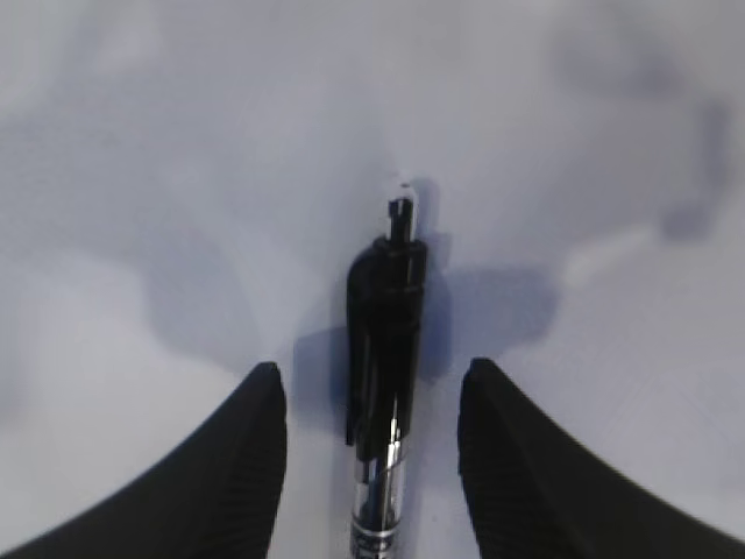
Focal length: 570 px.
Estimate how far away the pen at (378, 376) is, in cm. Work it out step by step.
Real size ≈ 1.5 cm
Endpoints: (347, 374), (415, 380)
Size in the image = √((415 - 347)² + (380 - 374)²) = 68 px
Distance from the camera = focal length × real size / size in the image = 570 × 1.5 / 68 = 12.6 cm
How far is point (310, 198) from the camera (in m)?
0.12
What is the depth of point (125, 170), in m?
0.12
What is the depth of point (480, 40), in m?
0.11
